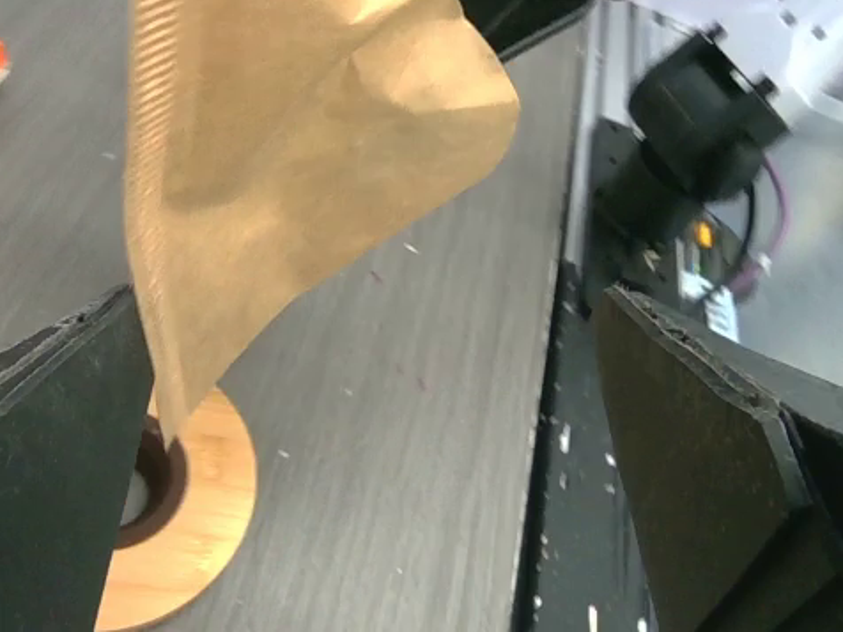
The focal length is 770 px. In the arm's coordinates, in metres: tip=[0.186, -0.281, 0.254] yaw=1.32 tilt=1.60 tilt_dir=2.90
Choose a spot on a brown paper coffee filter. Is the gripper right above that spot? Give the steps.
Brown paper coffee filter: pixel (321, 117)
Where the gripper would land: (236, 620)
Offset right in the picture ≈ -0.018 m (measured parallel to the ground, though from here the point appears right of the landing spot)
Offset up in the picture ≈ 0.019 m
Picture right, in the arm's axes = (cos(yaw), sin(yaw)) = (cos(1.32), sin(1.32)) = (0.248, 0.969)
Picture up, in the arm's axes = (-sin(yaw), cos(yaw)) = (-0.969, 0.248)
Move = offset right × picture right + offset up × picture up = -0.018 × (0.248, 0.969) + 0.019 × (-0.969, 0.248) = (-0.023, -0.013) m
Goal = tip + move = (0.186, -0.281) + (-0.023, -0.013) = (0.163, -0.294) m
Length of the move = √((-0.023)² + (-0.013)²) = 0.026 m
Lined up (within 0.02 m)? 0.026 ≥ 0.02, so no
